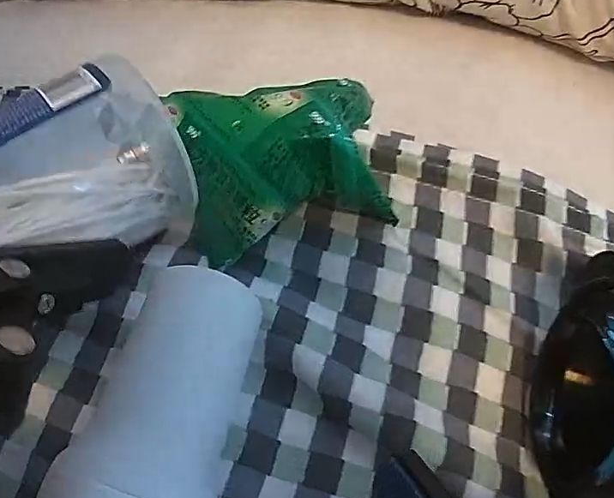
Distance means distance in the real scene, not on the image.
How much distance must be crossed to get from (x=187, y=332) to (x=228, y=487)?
4.3cm

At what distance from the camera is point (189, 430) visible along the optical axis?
110 mm

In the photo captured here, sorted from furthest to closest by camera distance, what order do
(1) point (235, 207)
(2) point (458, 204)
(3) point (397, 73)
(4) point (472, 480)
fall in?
(3) point (397, 73) > (2) point (458, 204) > (1) point (235, 207) > (4) point (472, 480)

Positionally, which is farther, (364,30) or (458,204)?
(364,30)

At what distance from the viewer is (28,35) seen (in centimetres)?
26.2

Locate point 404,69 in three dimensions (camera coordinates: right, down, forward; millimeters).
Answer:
(49, -84, 238)

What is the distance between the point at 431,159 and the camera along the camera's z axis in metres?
0.187

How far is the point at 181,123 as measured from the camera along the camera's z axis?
0.162m

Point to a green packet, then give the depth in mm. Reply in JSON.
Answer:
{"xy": [261, 149], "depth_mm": 153}

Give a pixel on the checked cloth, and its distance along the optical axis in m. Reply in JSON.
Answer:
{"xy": [415, 279], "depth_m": 0.166}

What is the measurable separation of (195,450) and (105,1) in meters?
0.278

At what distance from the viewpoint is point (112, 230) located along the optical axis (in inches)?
5.33

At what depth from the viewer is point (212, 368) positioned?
0.122 metres

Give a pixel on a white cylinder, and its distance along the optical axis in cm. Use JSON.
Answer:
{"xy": [148, 451], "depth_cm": 10.3}

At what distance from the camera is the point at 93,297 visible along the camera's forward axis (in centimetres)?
13.5

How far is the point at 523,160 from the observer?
0.206 metres

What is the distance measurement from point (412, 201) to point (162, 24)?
0.171m

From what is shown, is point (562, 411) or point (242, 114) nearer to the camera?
point (562, 411)

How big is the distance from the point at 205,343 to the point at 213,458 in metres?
0.028

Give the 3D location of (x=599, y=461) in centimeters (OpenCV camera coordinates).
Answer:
(7.8, 4.9, 11.2)
